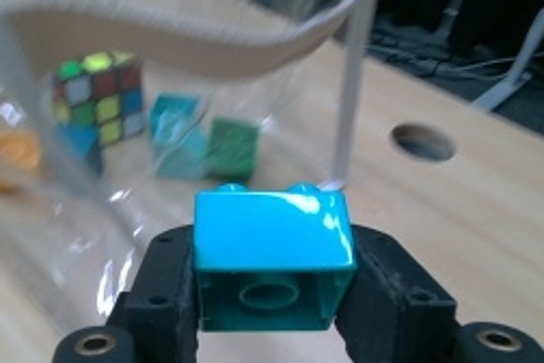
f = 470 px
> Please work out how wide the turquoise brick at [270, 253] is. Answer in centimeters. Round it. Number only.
3
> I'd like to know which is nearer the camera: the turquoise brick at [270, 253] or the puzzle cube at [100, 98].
turquoise brick
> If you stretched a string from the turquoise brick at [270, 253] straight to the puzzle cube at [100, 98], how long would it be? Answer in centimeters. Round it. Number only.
25
